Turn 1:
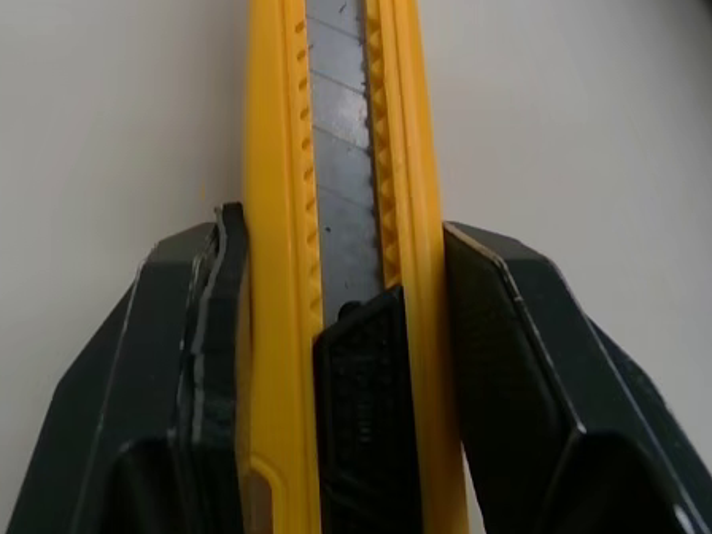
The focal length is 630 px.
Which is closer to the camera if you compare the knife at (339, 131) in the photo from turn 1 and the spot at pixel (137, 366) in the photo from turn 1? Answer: The spot at pixel (137, 366) in the photo from turn 1
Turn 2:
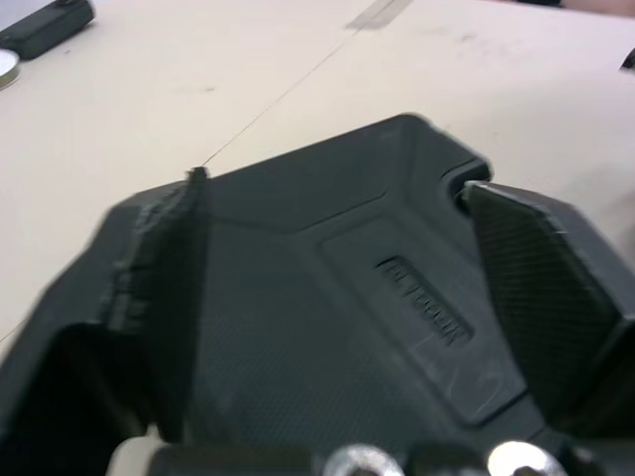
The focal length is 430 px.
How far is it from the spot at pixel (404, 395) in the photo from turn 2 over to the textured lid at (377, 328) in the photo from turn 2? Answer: 0.9 in
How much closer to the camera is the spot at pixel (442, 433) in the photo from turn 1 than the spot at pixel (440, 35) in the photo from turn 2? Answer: 14.0 in
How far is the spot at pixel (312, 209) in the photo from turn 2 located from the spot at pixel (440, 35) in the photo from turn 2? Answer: 13.5 in
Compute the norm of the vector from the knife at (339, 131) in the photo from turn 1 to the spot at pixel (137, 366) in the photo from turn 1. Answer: 2.0 in
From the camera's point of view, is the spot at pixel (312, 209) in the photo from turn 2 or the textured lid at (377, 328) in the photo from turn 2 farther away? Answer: The spot at pixel (312, 209) in the photo from turn 2
